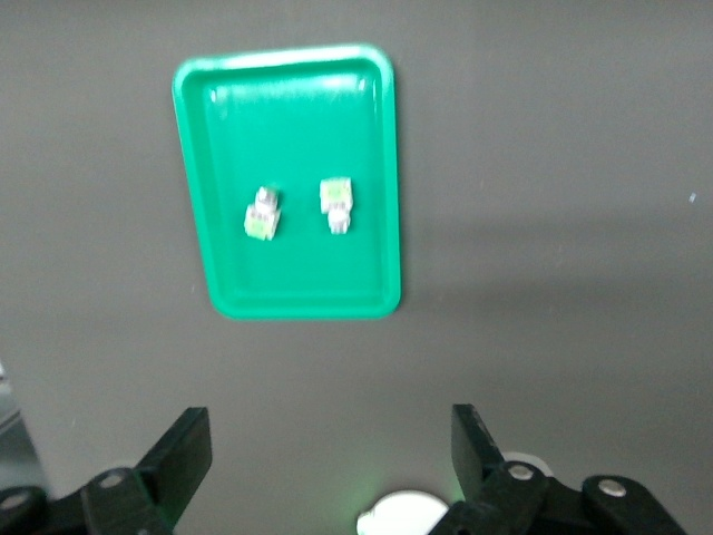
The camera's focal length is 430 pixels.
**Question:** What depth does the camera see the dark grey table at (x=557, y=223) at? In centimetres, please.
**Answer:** Roughly 54.1cm.

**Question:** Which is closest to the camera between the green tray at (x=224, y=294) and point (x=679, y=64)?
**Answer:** Point (x=679, y=64) is closer.

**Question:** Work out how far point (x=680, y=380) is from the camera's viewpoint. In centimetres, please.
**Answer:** Point (x=680, y=380) sits about 59.3cm away.

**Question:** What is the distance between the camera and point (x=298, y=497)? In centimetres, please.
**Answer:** Its depth is about 74.7cm.

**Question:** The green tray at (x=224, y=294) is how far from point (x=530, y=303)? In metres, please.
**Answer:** About 0.422m, straight-line.

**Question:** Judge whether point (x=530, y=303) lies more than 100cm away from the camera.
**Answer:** No

